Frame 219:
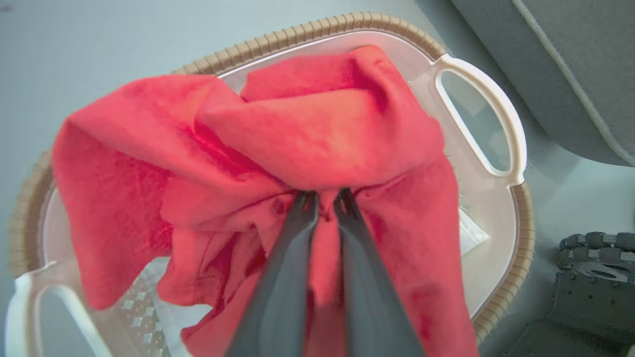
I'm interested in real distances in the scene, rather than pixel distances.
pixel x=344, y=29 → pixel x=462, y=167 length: 15.6 cm.
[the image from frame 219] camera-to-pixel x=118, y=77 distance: 26.8 cm.
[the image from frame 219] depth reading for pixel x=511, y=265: 17.6 cm.
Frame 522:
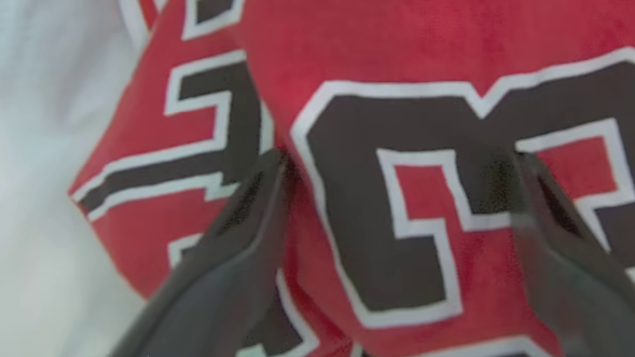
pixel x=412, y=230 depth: 9.7 cm.
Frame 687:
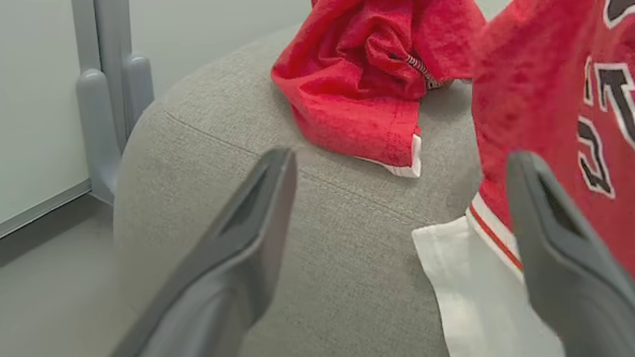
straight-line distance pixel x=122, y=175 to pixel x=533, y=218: 46.1 cm.
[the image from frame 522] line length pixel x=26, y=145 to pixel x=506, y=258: 12.2 cm.
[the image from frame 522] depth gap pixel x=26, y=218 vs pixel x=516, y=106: 5.2 cm.
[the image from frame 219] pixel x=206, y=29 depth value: 30.2 cm.
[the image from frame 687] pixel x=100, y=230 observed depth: 79.9 cm.
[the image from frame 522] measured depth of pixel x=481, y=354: 9.7 cm.
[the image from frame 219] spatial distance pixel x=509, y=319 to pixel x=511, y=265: 23.2 cm.
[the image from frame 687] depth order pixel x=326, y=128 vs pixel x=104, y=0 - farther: Pixel x=104, y=0.
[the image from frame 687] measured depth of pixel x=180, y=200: 43.7 cm.
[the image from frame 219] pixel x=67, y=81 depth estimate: 25.4 cm.
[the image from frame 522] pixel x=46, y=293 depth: 15.4 cm.
